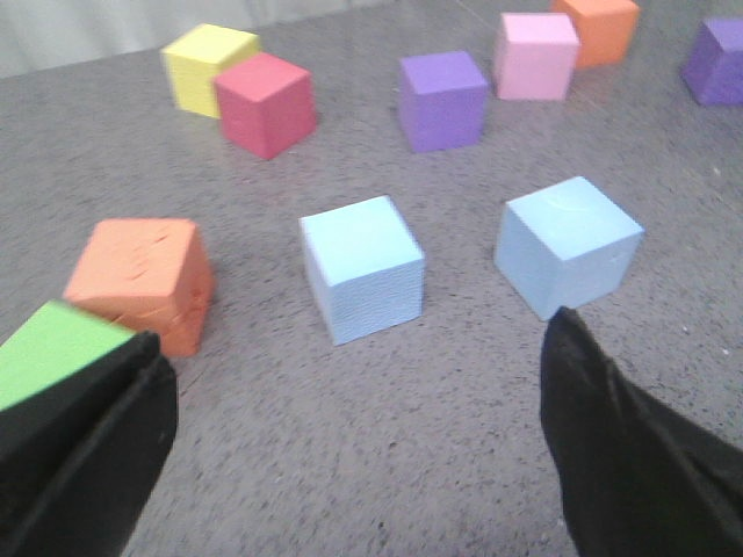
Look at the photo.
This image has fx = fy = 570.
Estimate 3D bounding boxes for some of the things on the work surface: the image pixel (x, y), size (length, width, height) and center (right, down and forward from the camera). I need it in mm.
light blue cube: [365, 267], [64, 60, 59], [-7, -3, 366] mm

